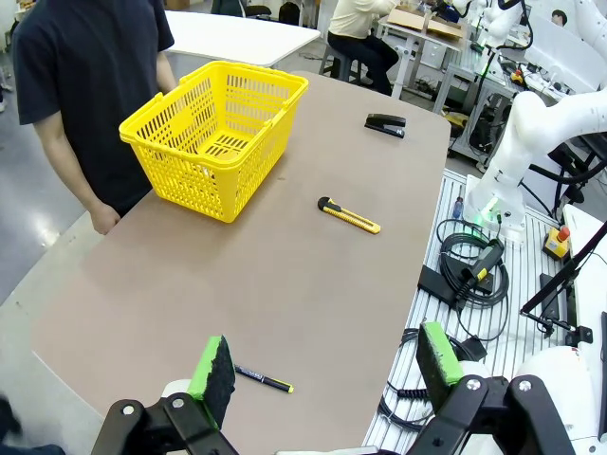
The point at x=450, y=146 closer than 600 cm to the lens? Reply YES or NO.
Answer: YES
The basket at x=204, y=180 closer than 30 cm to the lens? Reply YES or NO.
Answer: NO
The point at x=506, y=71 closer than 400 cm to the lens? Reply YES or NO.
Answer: YES
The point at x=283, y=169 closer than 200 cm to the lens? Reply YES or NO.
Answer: YES
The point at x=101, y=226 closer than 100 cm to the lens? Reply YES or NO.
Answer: YES
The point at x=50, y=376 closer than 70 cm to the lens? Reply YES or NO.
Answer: NO
